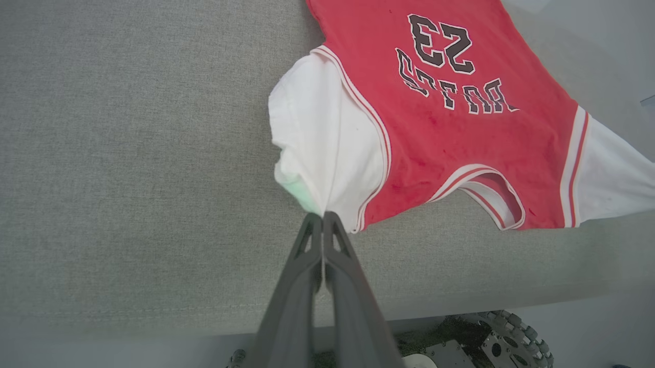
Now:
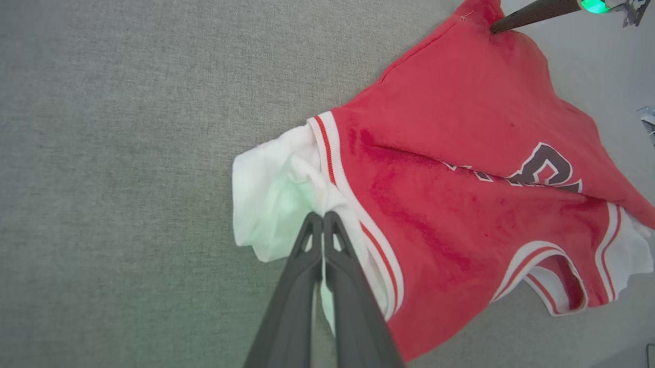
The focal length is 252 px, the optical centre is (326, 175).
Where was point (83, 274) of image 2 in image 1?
[180, 155]
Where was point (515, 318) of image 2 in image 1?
[466, 226]
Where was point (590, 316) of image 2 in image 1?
[541, 240]
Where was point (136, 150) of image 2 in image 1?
[208, 91]
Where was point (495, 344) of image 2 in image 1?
[447, 241]
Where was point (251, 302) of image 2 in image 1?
[273, 181]
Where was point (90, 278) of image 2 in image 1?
[184, 158]
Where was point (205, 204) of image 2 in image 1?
[247, 123]
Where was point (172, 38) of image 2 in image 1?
[225, 25]
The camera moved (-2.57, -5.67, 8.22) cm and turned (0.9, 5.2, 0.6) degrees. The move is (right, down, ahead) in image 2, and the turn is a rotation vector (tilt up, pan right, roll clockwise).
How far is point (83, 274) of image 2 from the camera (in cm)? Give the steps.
Same point in image 1: (180, 155)
Lens distortion: too large to triangulate
Depth by eye ≈ 10.9 cm
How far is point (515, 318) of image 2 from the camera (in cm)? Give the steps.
Same point in image 1: (466, 226)
Lens distortion: too large to triangulate
Depth by eye ≈ 19.2 cm
